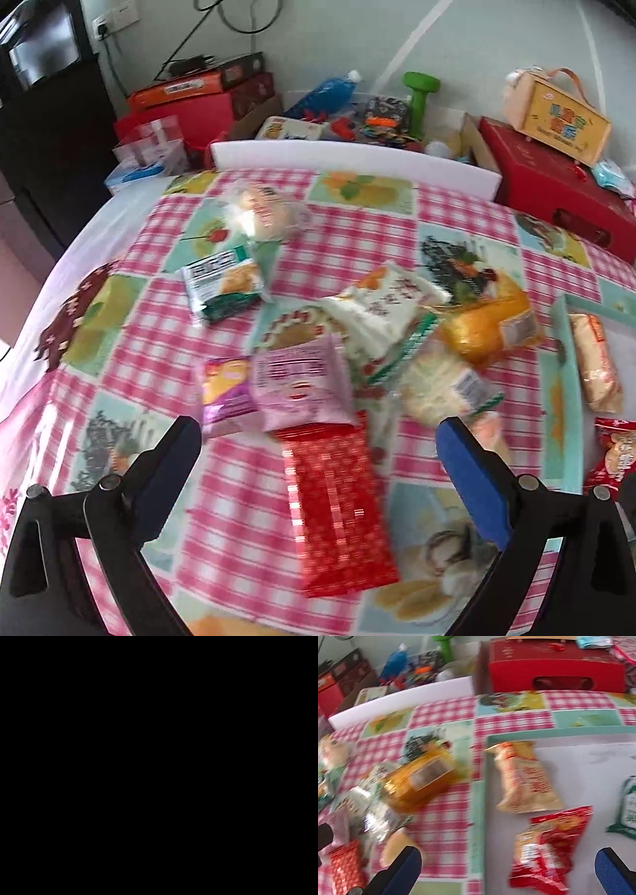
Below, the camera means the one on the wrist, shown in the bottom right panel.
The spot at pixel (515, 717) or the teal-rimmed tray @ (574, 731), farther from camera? The spot at pixel (515, 717)
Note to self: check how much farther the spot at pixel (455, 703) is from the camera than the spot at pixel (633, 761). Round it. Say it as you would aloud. Sixteen centimetres
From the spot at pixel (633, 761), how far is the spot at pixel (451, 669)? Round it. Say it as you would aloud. Forty-five centimetres
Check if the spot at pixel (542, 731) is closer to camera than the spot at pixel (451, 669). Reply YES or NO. YES
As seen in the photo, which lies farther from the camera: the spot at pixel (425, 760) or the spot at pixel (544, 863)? The spot at pixel (425, 760)
